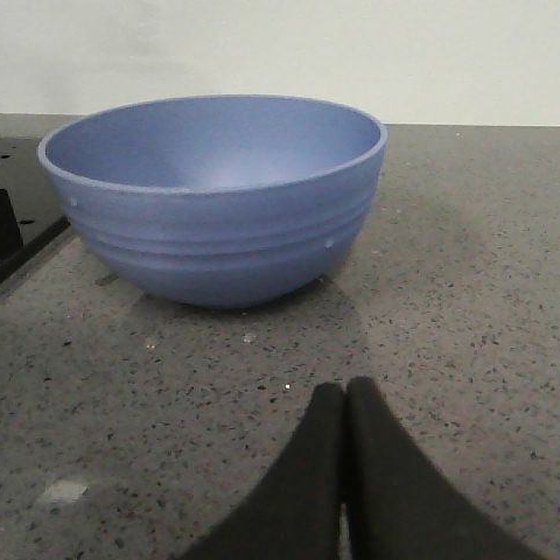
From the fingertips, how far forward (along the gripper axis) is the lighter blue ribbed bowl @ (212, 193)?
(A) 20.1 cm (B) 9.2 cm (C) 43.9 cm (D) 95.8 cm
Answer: (B) 9.2 cm
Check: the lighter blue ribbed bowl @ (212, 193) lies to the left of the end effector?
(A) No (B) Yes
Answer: (B) Yes
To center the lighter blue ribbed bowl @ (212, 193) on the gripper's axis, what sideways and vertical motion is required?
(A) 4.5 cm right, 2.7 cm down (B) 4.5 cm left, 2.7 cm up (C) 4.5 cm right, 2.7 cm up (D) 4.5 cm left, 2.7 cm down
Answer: (B) 4.5 cm left, 2.7 cm up
